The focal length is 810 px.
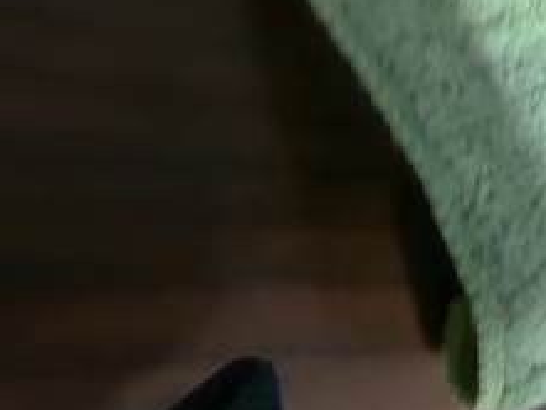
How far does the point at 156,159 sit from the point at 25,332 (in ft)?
0.082

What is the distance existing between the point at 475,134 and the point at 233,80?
39 millimetres

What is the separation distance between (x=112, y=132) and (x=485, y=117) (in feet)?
0.184

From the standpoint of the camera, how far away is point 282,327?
123 millimetres

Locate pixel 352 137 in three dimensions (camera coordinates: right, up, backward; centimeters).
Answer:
(1.2, 1.0, -12.3)

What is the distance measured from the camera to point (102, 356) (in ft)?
0.366

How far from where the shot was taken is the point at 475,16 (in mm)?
124

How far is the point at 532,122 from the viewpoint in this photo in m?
0.130

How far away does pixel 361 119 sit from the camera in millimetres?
124

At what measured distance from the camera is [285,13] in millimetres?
115

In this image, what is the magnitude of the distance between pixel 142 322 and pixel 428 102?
0.050m

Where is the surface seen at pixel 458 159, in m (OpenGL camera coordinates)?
(0.028, 0.007, -0.122)

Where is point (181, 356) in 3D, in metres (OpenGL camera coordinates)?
(-0.011, -0.020, -0.117)

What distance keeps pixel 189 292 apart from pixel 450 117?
0.149 ft

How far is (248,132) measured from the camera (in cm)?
11.5

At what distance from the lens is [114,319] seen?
0.111 m

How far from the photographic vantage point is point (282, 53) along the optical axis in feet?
0.380
